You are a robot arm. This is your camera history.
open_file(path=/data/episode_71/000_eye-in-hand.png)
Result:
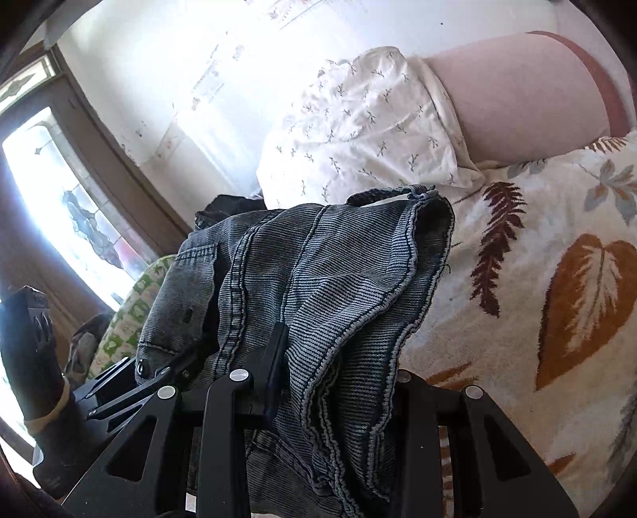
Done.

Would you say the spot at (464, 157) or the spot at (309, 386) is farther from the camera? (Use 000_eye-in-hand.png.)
The spot at (464, 157).
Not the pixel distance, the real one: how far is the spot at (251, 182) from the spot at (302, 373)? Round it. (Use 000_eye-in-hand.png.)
About 95 centimetres.
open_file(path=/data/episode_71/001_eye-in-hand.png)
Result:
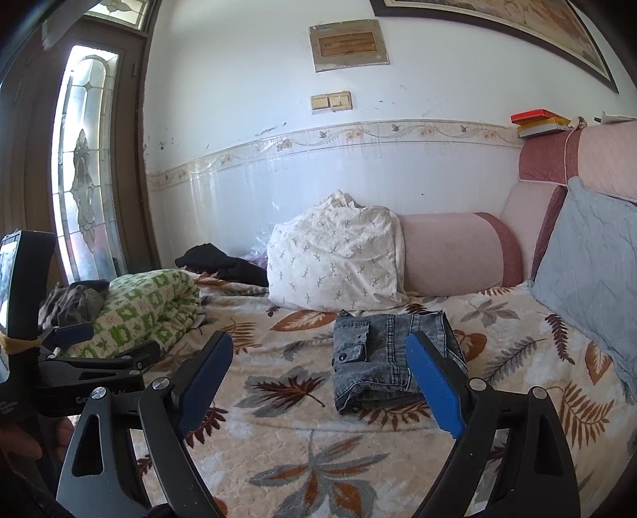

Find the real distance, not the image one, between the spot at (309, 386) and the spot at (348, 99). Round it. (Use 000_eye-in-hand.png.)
About 43 centimetres.
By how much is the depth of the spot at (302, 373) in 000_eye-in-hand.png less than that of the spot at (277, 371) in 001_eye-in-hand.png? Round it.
35 centimetres.
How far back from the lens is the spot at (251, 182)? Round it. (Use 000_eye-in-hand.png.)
About 92 centimetres.
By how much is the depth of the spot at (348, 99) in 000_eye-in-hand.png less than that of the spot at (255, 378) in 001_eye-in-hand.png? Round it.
6 centimetres.
